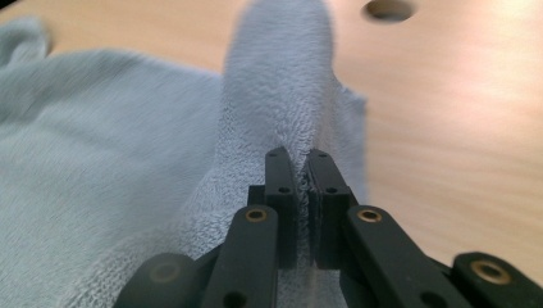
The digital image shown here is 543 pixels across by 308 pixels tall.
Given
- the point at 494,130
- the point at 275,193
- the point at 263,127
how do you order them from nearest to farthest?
the point at 275,193 → the point at 263,127 → the point at 494,130

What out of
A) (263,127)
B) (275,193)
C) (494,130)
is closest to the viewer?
(275,193)

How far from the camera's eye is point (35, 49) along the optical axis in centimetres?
33.6

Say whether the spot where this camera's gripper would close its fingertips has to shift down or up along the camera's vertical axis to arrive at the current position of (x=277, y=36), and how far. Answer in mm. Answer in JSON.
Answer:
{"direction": "up", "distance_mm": 74}

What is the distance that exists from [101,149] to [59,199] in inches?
1.78

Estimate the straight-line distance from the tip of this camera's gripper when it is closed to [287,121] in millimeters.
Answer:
22

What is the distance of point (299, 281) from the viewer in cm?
8.8

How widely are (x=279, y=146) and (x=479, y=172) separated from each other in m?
0.139

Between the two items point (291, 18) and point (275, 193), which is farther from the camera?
point (291, 18)

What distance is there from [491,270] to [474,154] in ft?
0.508

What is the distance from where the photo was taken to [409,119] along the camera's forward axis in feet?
0.660

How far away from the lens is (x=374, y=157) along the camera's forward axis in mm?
188

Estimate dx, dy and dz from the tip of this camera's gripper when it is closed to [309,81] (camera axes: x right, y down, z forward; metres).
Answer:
(0.009, -0.040, 0.018)

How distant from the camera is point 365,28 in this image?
10.62 inches

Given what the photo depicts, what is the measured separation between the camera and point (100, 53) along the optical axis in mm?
261

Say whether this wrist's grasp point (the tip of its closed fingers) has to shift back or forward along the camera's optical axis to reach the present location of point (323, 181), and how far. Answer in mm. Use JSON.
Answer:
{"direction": "back", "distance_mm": 29}

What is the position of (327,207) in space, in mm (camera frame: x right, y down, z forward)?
(15, 15, 76)

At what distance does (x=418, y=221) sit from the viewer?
16.1cm

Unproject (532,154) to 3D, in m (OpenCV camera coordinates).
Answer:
(0.163, 0.001, 0.173)

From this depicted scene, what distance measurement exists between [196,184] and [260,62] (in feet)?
0.304

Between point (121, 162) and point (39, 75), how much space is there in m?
0.134

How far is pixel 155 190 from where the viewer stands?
0.192 m

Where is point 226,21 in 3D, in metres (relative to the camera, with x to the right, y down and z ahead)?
(-0.051, -0.150, 0.315)

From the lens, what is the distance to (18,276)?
17.1cm

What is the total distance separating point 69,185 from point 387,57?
0.275 meters

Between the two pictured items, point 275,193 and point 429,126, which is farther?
point 429,126

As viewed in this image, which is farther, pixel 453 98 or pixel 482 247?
pixel 453 98
